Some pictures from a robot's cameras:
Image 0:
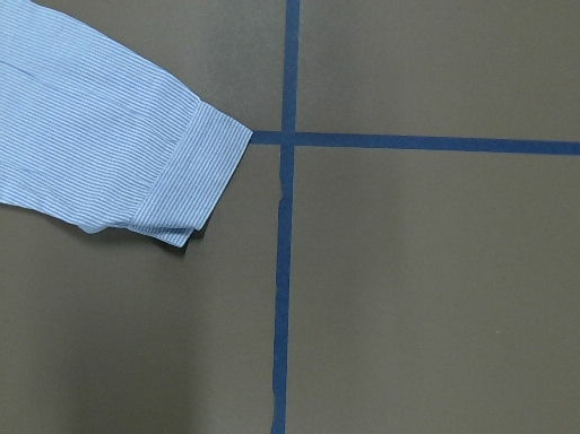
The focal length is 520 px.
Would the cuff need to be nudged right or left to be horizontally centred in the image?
right
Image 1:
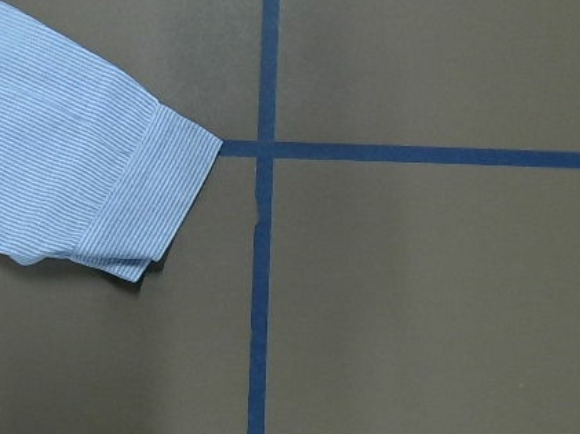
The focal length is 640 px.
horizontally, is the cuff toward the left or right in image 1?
left
